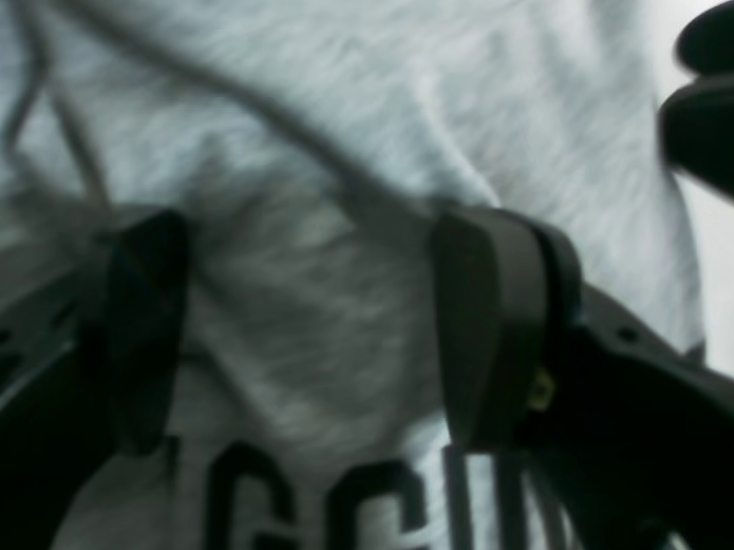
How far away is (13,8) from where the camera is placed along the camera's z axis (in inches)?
4.19

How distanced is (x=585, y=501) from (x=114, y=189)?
96mm

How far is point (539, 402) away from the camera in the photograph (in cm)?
8.7

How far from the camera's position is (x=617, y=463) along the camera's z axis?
0.077 m

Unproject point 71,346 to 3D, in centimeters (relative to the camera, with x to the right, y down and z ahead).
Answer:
(-4.0, 1.0, 7.5)

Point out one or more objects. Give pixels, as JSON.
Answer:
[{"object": "T-shirt", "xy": [316, 106]}]

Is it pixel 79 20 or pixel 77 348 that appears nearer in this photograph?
pixel 77 348

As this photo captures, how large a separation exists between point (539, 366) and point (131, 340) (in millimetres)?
61

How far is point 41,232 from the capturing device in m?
0.103

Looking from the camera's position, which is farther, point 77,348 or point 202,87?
point 202,87

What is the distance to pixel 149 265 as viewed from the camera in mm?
94

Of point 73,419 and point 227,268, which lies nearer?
point 73,419

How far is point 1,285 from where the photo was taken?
0.327ft

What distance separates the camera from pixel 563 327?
0.271ft

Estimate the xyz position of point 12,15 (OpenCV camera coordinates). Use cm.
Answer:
(-6.9, -5.0, 10.6)

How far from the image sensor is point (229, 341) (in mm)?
113

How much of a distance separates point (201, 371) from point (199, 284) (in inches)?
0.68
